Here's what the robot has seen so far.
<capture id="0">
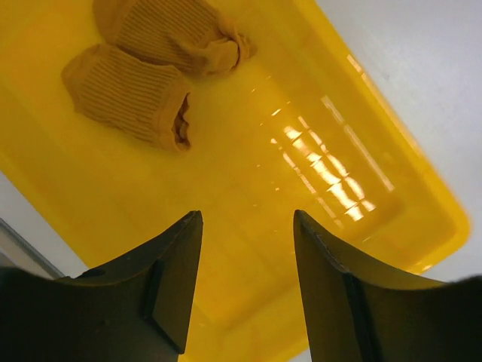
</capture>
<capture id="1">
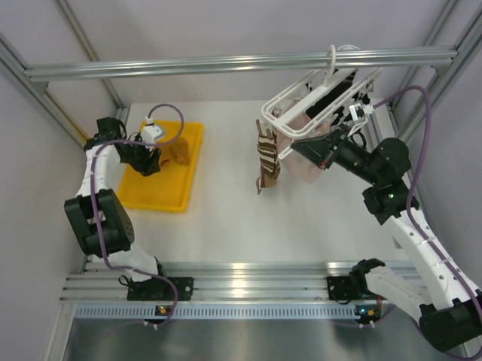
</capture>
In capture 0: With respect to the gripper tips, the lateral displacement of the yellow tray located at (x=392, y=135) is 10.1 centimeters right.
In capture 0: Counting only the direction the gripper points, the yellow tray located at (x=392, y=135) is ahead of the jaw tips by 7.5 centimeters.
